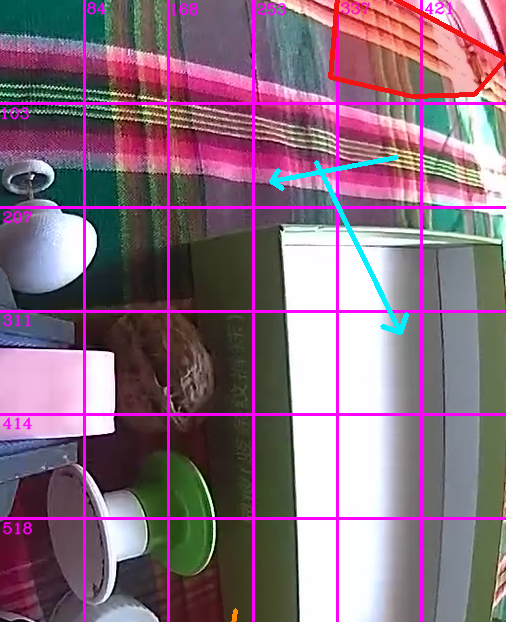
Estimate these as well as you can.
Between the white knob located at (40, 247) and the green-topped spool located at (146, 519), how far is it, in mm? 67
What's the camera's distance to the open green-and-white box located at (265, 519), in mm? 147
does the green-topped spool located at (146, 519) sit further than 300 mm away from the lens no
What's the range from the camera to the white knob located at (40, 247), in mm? 112
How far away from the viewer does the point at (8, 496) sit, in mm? 87
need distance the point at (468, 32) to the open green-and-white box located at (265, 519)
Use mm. 323
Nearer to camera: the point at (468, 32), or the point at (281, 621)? point at (281, 621)
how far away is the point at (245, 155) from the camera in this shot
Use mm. 181
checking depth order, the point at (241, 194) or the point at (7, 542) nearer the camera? point at (7, 542)
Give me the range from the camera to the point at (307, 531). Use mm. 196
